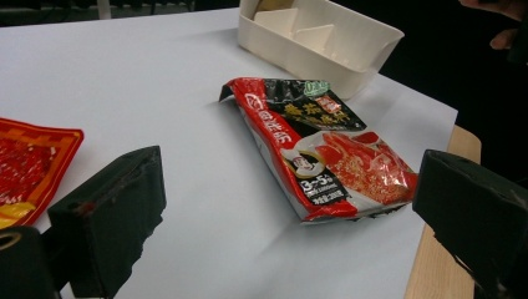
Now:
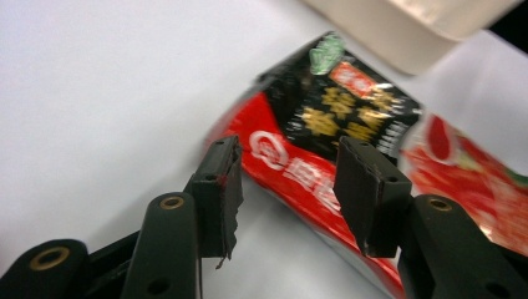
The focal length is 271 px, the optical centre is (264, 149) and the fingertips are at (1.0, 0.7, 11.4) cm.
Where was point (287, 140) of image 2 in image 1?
[265, 104]
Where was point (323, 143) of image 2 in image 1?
[286, 115]
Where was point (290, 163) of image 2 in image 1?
[261, 110]
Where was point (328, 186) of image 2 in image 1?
[274, 123]
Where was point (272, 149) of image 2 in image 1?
[254, 102]
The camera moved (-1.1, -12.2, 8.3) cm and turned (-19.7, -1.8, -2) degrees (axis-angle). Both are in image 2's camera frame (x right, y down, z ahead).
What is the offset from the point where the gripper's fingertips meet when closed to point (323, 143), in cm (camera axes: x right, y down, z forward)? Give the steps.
Same point in image 1: (286, 115)
Lens distortion: small
Corrected for the turn = (286, 115) rotated by (19.7, 1.8, 2) degrees = (301, 13)
Parallax in y = 13 − 143 = -130 px
Pixels from centre = 13 − 149 = -136 px
Depth = (focal length × move down − pixels from centre × move ahead) / parallax = (271 × (-12.2) − (-136) × 8.3) / (-130) = (-3306.2 − (-1128.8)) / (-130) = -2177.4 / (-130) = 16.7 cm
Right of the camera = (x − centre x) × depth / focal length = (323 − 264) × 16.7 / 271 = 3.6 cm
Down from the camera = (y − centre y) × depth / focal length = (143 − 149) × 16.7 / 271 = -0.4 cm
From the fingertips = (right, down, depth) − fingertips = (3.6, -0.4, 16.7) − (1.0, 0.7, 11.4) = (2.6, -1.1, 5.3) cm
Between the fingers? no
